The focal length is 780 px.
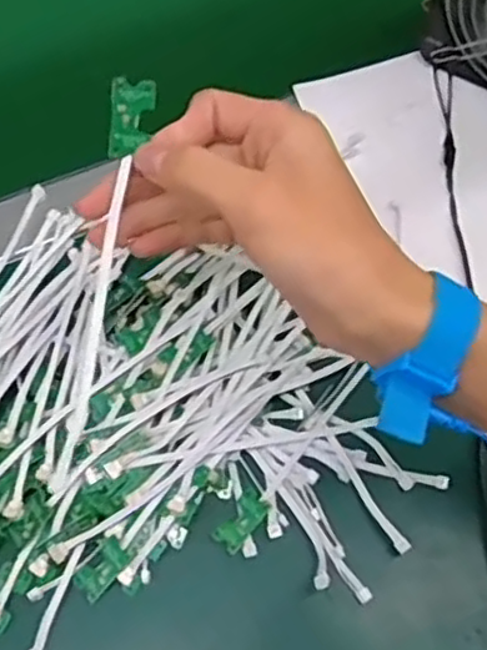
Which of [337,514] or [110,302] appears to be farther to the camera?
[110,302]

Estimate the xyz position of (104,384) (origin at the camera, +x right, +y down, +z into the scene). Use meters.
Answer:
(-0.073, 0.032, 0.417)

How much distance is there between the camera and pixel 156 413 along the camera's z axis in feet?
1.346

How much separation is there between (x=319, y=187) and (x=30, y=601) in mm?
249

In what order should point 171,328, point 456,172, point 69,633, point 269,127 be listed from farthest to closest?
point 456,172 → point 171,328 → point 69,633 → point 269,127

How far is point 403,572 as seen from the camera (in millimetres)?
390

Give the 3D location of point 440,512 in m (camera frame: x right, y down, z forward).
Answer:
(0.102, 0.096, 0.400)

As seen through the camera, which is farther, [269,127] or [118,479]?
[118,479]

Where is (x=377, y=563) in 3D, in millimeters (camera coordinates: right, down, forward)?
(68, 120, 392)

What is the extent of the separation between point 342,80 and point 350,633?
0.332 meters

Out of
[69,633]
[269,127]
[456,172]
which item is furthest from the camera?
[456,172]

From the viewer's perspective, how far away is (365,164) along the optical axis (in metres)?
0.485

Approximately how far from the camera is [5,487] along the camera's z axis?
1.327 feet

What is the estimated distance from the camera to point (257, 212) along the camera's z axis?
29.0cm

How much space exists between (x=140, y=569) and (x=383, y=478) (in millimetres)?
132

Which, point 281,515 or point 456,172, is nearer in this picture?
point 281,515

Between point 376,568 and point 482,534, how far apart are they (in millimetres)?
58

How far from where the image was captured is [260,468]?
0.409m

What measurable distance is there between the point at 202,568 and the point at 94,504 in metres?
0.063

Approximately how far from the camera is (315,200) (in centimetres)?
29.1

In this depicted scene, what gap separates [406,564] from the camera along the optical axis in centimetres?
39.1

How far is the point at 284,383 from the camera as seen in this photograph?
41.9cm

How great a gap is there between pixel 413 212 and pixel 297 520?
0.650 feet
